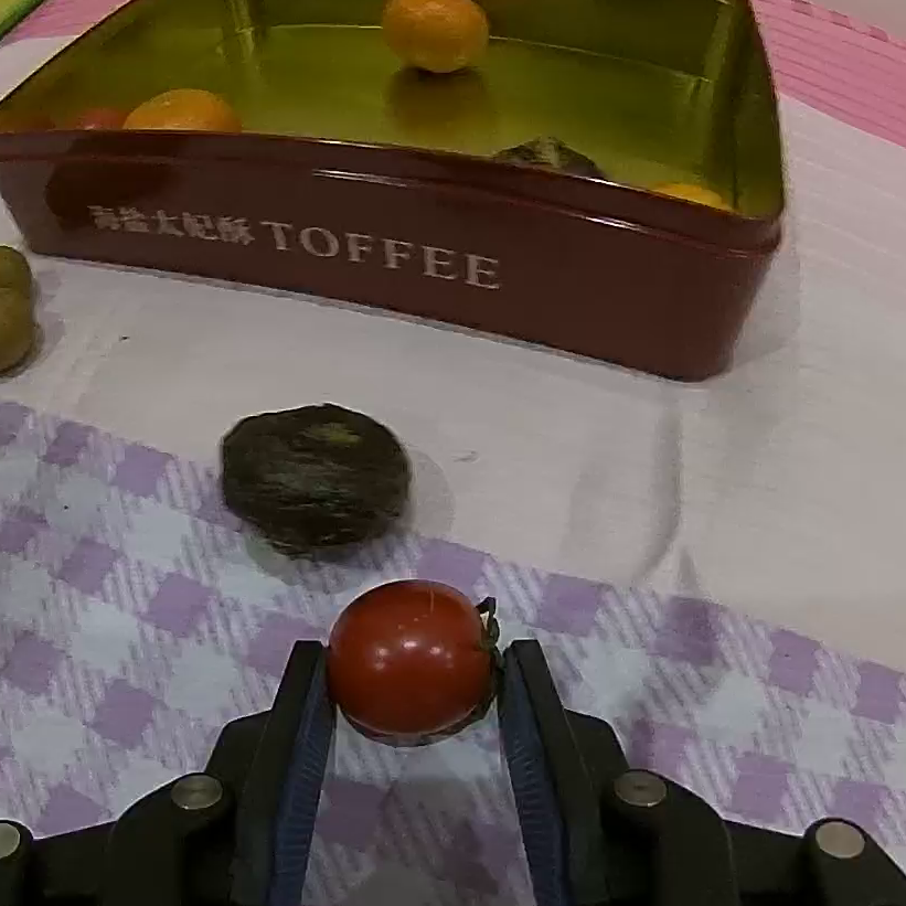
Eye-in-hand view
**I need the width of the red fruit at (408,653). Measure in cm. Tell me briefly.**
Looks like 2.8 cm.

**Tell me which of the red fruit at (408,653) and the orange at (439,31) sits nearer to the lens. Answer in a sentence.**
The red fruit is closer.

